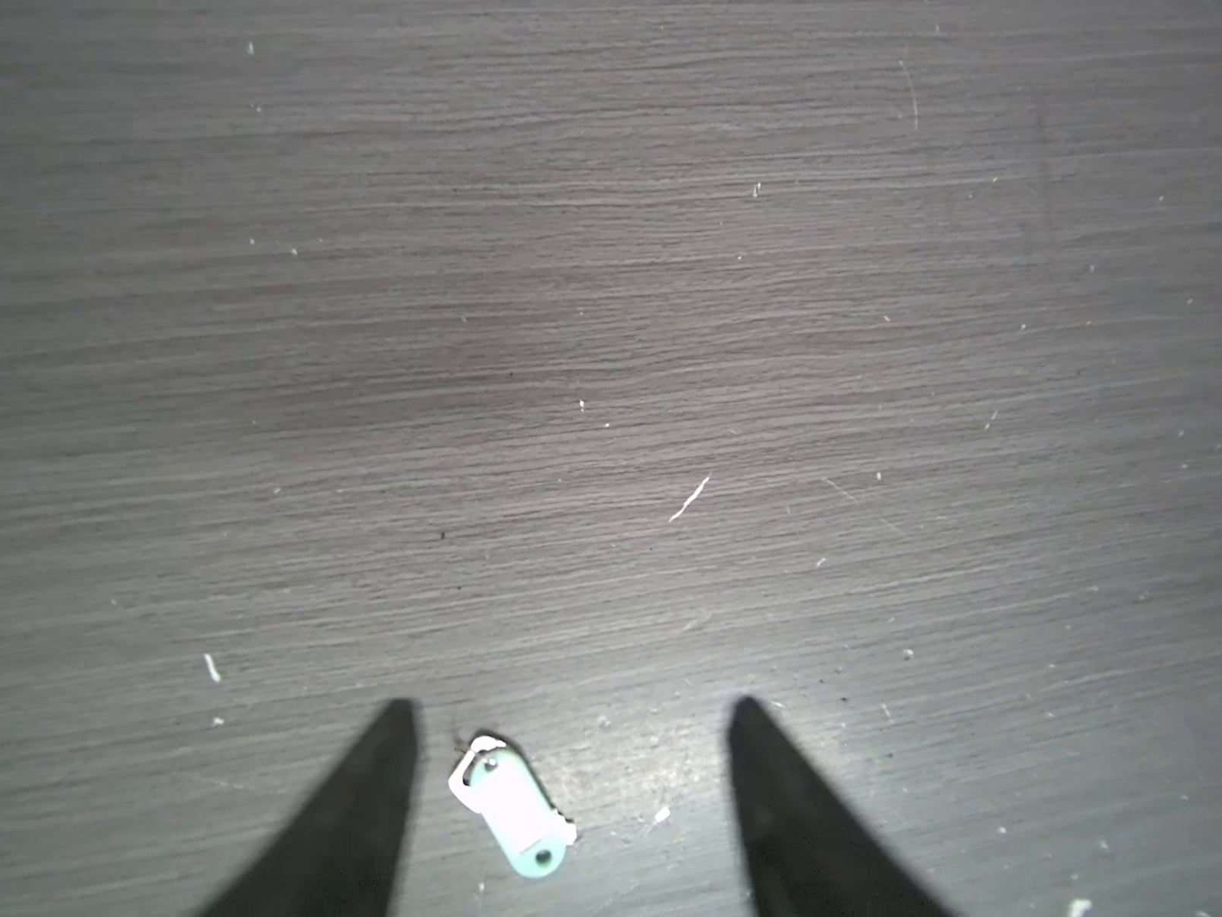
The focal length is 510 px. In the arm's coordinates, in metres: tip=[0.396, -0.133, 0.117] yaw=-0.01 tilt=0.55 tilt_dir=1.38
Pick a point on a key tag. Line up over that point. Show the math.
Key tag: pixel (495, 785)
Going straight down, the gripper lands at: (531, 601)
Gap right in the picture: about -0.013 m
Gap up in the picture: about -0.064 m
Picture right, in the arm's axes = (cos(yaw), sin(yaw)) = (cos(-0.01), sin(-0.01)) = (1.000, -0.010)
Picture up, in the arm's axes = (-sin(yaw), cos(yaw)) = (0.010, 1.000)
Move = gap right * picture right + gap up * picture up = -0.013 * (1.000, -0.010) + (-0.064) * (0.010, 1.000) = (-0.014, -0.064) m
Goal = tip + move = (0.396, -0.133) + (-0.014, -0.064) = (0.382, -0.197) m
Distance to move = sqrt((-0.014)^2 + (-0.064)^2) = 0.066 m
Lined up already (within 0.02 m)? 0.066 >= 0.02, so no
